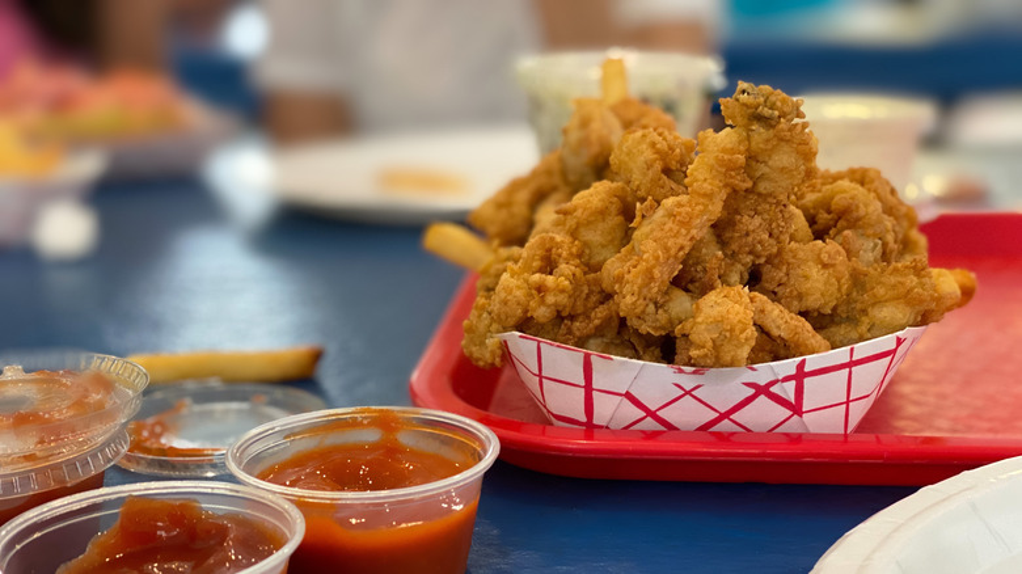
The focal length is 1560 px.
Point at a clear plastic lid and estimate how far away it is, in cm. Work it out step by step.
Pixel: (203, 423)
Endpoints: (119, 463), (313, 395)
Size in pixels = √((313 - 119)² + (463 - 395)²) = 206 px
Real size ≈ 7.4 cm
Distance from the camera = focal length × real size / size in pixels = 1560 × 7.4 / 206 = 56.0 cm
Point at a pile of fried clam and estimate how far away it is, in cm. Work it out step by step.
Pixel: (697, 243)
Endpoints: (430, 231), (972, 278)
Size in pixels = √((972 - 430)² + (278 - 231)²) = 544 px
Real size ≈ 17.3 cm
Distance from the camera = focal length × real size / size in pixels = 1560 × 17.3 / 544 = 49.6 cm
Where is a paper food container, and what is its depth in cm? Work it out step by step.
Pixel: (708, 389)
Endpoints: (527, 385), (889, 382)
Size in pixels = √((889 - 527)² + (385 - 382)²) = 362 px
Real size ≈ 11.3 cm
Distance from the camera = focal length × real size / size in pixels = 1560 × 11.3 / 362 = 48.7 cm
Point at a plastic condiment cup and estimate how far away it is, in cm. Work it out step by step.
Pixel: (645, 83)
Endpoints: (524, 88), (723, 83)
Size in pixels = √((723 - 524)² + (88 - 83)²) = 199 px
Real size ≈ 9.4 cm
Distance from the camera = focal length × real size / size in pixels = 1560 × 9.4 / 199 = 73.7 cm
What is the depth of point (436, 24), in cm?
139.5
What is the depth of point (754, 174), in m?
0.486
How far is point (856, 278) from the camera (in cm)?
50.1
